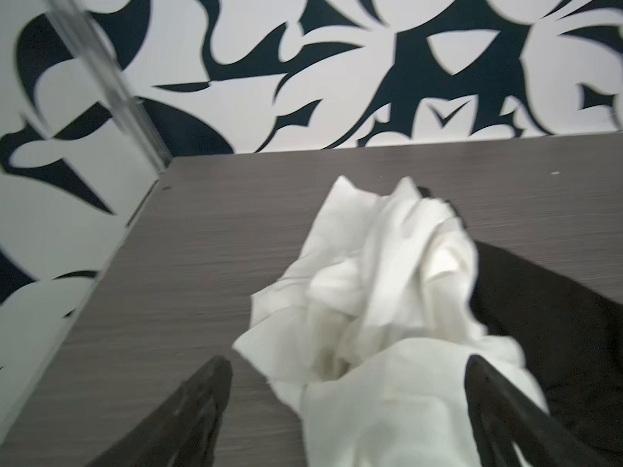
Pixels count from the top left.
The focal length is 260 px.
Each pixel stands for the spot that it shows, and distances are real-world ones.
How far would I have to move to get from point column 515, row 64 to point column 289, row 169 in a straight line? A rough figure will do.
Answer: 0.47 m
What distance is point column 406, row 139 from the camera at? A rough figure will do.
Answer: 0.55 m
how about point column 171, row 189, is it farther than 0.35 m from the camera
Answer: Yes
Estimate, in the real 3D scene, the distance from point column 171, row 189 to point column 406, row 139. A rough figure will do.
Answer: 0.48 m
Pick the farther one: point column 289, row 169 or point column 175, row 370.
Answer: Point column 289, row 169
